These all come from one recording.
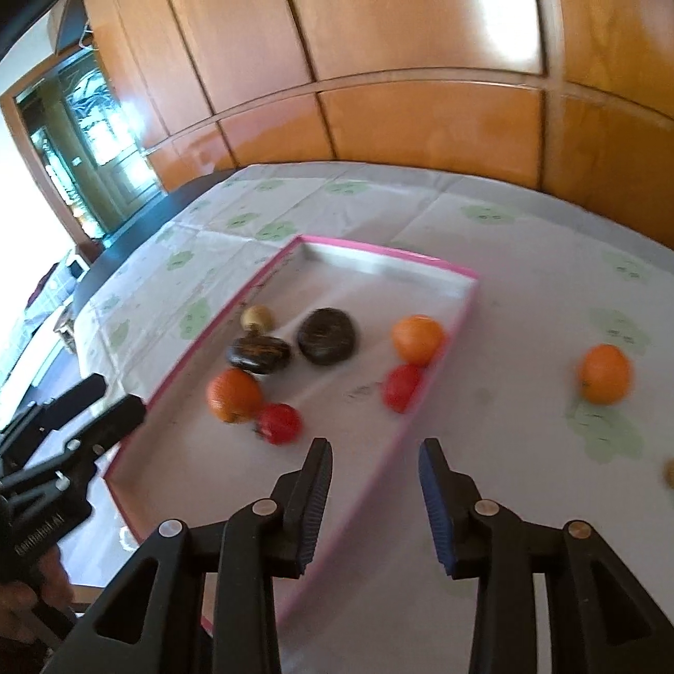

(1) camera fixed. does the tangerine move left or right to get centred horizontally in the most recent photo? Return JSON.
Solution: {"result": "right"}
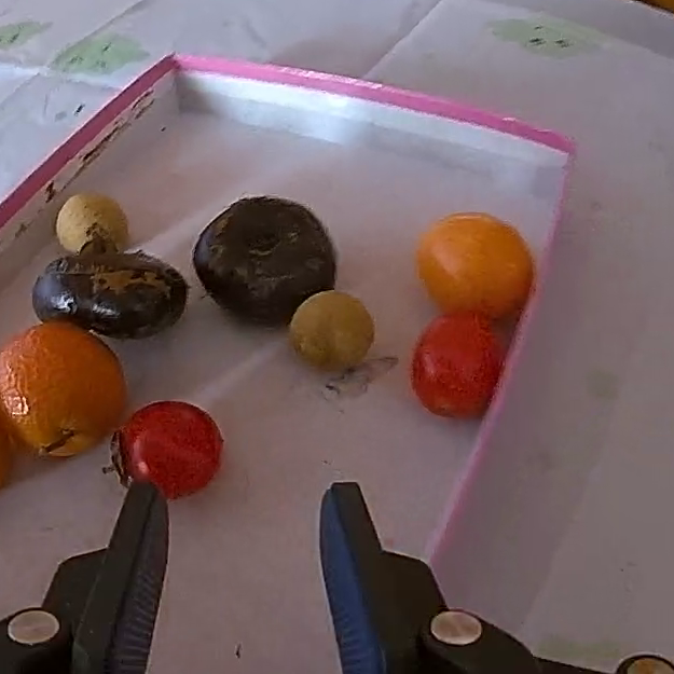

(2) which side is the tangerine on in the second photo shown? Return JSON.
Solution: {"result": "left"}
